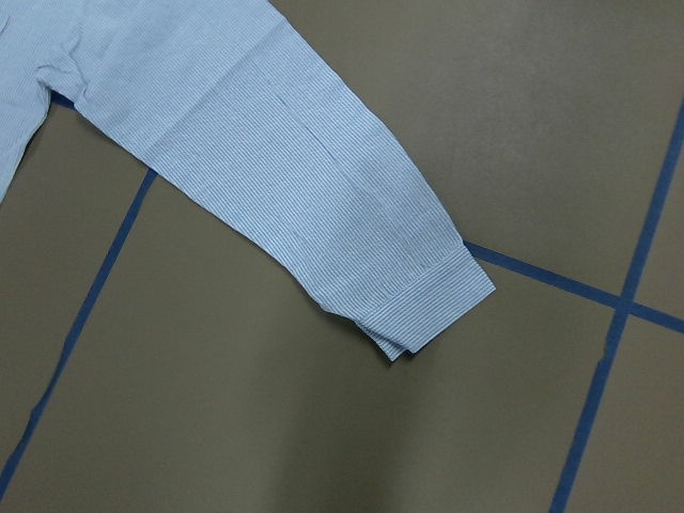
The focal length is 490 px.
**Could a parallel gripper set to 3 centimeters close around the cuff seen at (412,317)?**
No.

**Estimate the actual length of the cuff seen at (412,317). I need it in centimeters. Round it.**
~10 centimeters.

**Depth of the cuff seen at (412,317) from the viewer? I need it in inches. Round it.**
~15 inches.

